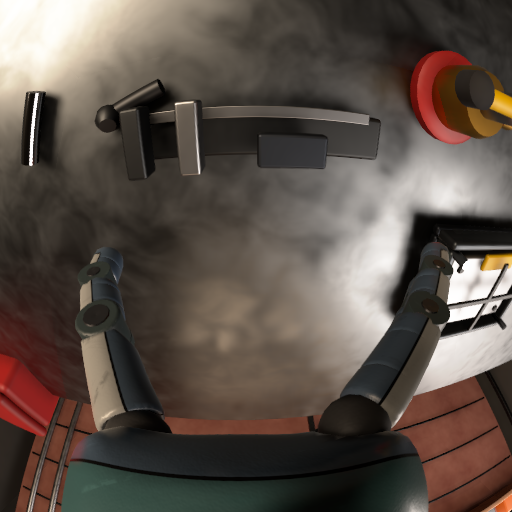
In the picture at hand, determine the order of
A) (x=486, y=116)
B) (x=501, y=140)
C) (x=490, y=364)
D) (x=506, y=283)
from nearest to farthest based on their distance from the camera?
(x=486, y=116)
(x=501, y=140)
(x=506, y=283)
(x=490, y=364)

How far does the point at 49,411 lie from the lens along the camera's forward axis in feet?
1.627

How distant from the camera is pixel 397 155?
225mm

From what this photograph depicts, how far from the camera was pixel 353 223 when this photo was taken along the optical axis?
26.8cm

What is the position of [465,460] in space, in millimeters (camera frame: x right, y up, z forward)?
(1954, -1907, 1355)

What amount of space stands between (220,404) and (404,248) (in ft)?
1.513

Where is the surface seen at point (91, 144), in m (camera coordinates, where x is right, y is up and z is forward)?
(-0.160, 0.109, 0.207)

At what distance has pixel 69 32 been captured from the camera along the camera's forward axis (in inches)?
5.43

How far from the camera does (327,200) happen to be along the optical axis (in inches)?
9.95

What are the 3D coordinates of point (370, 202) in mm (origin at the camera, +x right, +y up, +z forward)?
(120, 56, 255)

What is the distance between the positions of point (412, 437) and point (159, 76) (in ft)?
9.266

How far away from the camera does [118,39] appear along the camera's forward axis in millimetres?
154

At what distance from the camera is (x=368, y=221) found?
26.7 cm

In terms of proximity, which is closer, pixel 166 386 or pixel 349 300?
pixel 349 300

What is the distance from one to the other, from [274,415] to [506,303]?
544 millimetres

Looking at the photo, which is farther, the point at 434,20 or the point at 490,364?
the point at 490,364

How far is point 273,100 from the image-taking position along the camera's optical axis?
0.650 feet

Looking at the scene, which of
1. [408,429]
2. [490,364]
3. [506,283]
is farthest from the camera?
[408,429]

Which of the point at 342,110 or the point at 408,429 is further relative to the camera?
the point at 408,429

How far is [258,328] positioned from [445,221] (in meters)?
0.286

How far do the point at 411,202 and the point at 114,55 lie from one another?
13.15 inches

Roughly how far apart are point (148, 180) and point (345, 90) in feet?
0.660

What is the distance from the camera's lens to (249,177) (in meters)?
0.238
